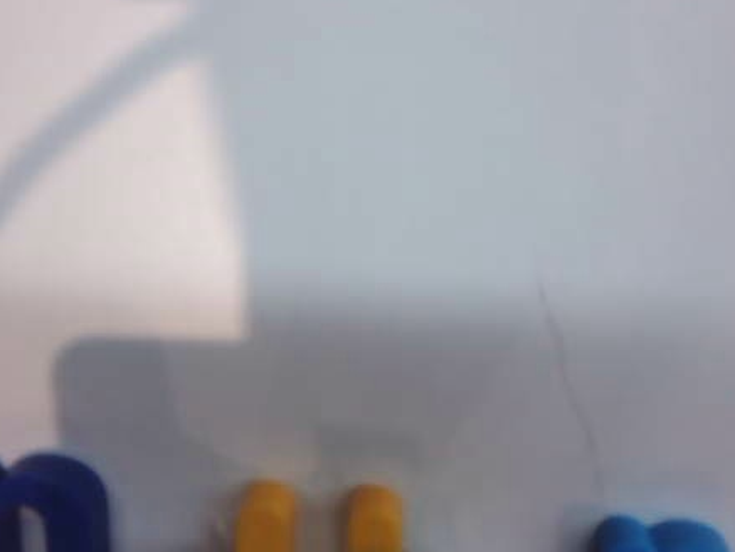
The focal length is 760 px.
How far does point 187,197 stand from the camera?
9.4 centimetres

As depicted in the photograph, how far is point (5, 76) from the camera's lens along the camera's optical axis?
3.63 inches

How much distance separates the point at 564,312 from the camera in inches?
3.72

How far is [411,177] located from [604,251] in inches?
0.99

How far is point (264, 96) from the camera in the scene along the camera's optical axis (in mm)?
90

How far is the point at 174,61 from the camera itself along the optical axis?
0.295ft

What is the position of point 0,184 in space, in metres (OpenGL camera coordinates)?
(-0.045, 0.011, -0.096)

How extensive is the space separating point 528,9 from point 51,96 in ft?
0.19

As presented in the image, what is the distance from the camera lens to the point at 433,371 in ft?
0.32

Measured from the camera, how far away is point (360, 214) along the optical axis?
0.09 meters

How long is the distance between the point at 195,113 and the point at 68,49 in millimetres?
16

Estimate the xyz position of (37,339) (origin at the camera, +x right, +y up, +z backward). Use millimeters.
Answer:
(-43, -8, -101)

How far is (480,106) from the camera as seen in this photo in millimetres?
88

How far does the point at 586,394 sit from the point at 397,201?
3.5cm

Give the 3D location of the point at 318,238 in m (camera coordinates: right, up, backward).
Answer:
(-0.006, 0.005, -0.094)

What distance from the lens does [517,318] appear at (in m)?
0.10

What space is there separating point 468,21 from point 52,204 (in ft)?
0.18

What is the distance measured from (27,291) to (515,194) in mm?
63
